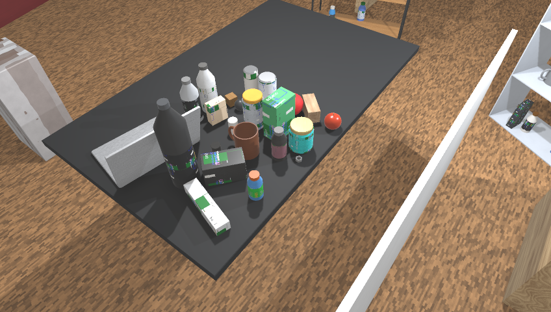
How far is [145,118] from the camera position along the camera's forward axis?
4.442ft

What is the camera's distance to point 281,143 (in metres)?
1.141

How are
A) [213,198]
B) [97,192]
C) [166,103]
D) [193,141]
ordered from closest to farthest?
[166,103] < [213,198] < [193,141] < [97,192]

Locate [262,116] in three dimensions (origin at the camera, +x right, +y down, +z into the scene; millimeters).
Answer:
(-46, -137, 1262)

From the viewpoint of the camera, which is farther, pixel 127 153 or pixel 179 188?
pixel 179 188

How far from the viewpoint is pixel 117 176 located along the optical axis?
1078 mm

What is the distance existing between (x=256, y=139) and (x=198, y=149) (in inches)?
8.61

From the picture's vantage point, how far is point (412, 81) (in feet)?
8.416

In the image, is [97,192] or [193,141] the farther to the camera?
[97,192]

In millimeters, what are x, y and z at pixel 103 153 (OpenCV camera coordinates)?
(-572, -8, 1223)

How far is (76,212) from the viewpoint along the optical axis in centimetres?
188.8

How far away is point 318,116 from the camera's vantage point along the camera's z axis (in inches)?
51.21

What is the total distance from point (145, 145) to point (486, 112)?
7.062 feet

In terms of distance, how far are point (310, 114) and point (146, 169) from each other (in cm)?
57.6

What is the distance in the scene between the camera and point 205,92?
129.4 cm

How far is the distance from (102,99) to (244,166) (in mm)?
1807

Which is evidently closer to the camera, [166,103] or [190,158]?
[166,103]

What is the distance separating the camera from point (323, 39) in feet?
5.565

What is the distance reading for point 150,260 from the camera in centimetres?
170.1

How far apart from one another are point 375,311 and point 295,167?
2.574 feet

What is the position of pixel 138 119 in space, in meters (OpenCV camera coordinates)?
(-0.506, -0.135, 1.352)

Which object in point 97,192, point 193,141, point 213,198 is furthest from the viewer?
point 97,192

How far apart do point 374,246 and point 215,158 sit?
0.989 m
